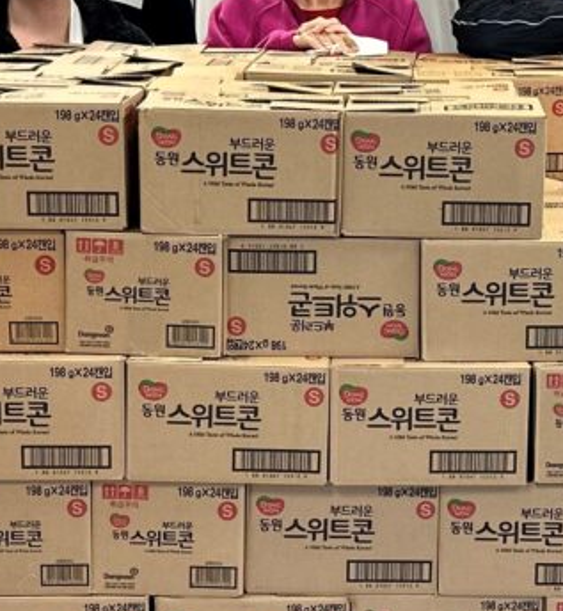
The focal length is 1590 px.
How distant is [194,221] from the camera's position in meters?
1.96

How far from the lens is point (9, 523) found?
2019 mm

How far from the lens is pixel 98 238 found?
6.48 ft

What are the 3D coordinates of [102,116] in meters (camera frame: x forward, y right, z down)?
(1.95, -0.22, -0.23)

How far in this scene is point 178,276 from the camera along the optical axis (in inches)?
77.3

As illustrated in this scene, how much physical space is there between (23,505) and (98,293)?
0.28 meters

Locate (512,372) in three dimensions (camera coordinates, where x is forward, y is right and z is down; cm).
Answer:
(194, 28, 8)

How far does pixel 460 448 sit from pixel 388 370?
133 millimetres

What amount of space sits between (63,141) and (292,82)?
1.15 feet

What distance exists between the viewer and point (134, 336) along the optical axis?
1981 mm

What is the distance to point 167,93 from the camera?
6.76 ft

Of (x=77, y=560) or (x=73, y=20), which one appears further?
(x=73, y=20)

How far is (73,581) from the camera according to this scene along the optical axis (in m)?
2.03

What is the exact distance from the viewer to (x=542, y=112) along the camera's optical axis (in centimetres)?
195

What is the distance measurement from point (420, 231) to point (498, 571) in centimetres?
44

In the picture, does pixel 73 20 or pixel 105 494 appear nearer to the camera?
pixel 105 494

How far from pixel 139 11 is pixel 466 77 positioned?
1366mm

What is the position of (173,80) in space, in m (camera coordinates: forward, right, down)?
(2.19, -0.15, -0.30)

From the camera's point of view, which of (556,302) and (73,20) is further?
(73,20)

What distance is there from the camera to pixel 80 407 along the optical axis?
6.49ft

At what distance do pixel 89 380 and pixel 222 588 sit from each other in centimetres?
31
